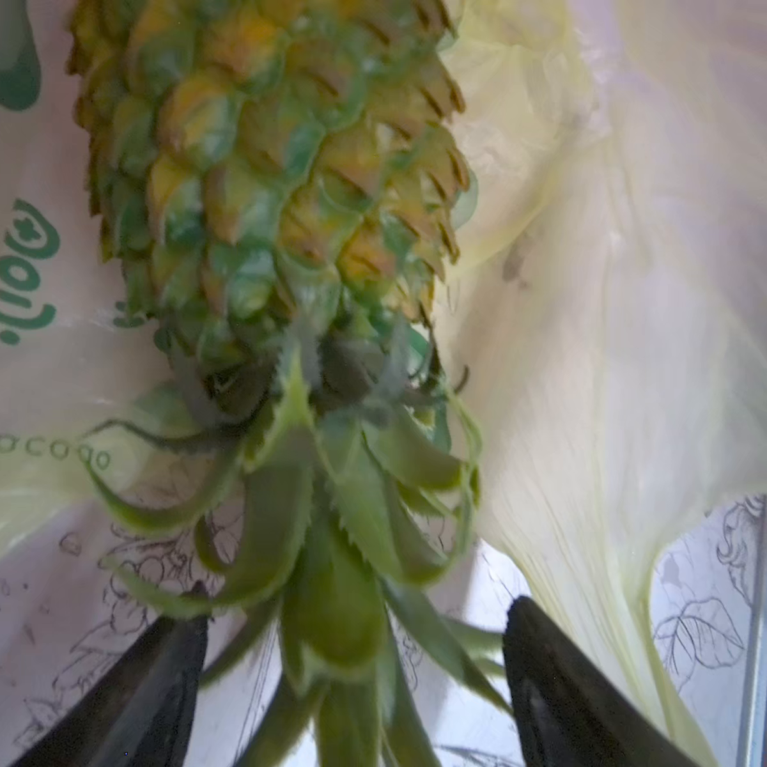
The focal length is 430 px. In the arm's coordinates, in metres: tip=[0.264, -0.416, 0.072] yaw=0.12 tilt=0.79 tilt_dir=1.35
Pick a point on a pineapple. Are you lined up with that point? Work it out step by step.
Pineapple: pixel (271, 199)
Going straight down, the gripper lands at: (304, 576)
Error right in the picture ≈ -0.027 m
Error up in the picture ≈ 0.078 m
Picture right, in the arm's axes = (cos(yaw), sin(yaw)) = (cos(0.12), sin(0.12)) = (0.993, 0.120)
Picture up, in the arm's axes = (-sin(yaw), cos(yaw)) = (-0.120, 0.993)
Move = error right · picture right + error up · picture up = -0.027 · (0.993, 0.120) + 0.078 · (-0.120, 0.993) = (-0.036, 0.074) m
Goal = tip + move = (0.264, -0.416) + (-0.036, 0.074) = (0.228, -0.342) m
Distance to move = √((-0.036)² + 0.074²) = 0.082 m
Lined up (within 0.02 m)? 0.082 ≥ 0.02, so no
